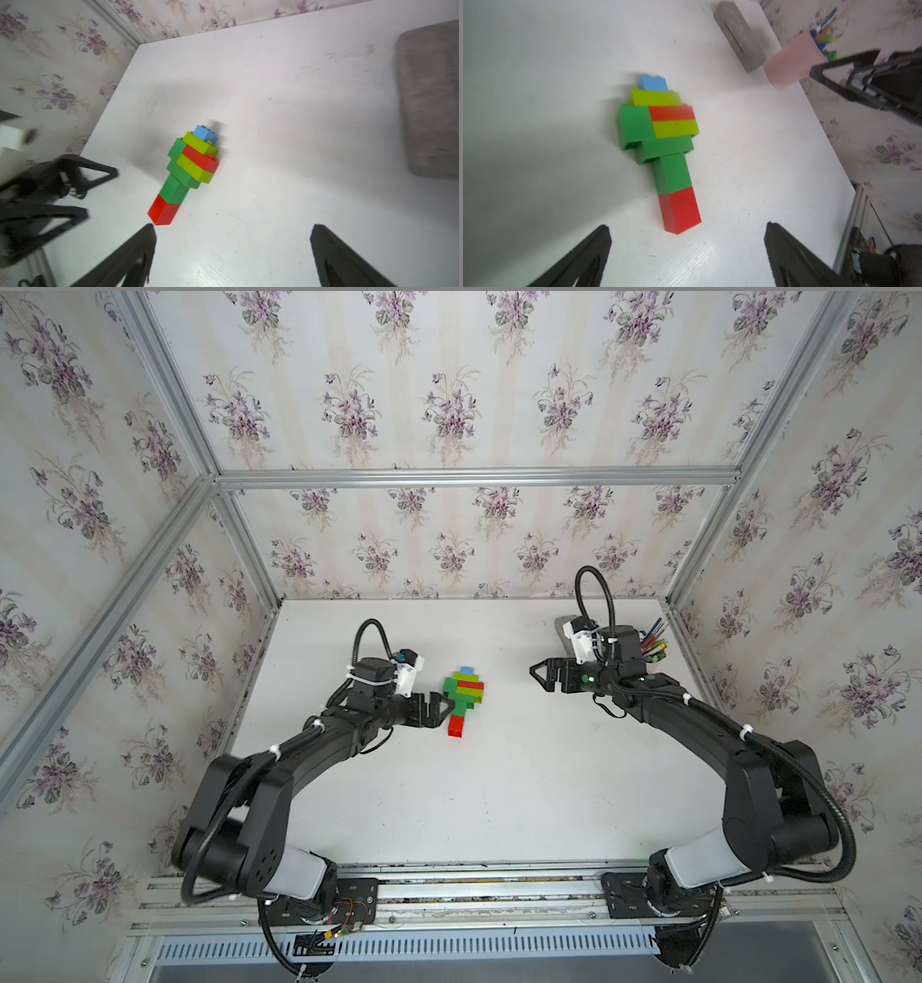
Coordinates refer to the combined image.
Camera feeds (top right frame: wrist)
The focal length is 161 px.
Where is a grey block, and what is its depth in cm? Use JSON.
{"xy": [738, 37], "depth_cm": 37.4}
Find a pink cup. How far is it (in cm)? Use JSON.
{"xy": [790, 67], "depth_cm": 40.8}
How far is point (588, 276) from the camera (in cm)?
7.9
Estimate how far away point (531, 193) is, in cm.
14.2
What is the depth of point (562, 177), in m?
0.16
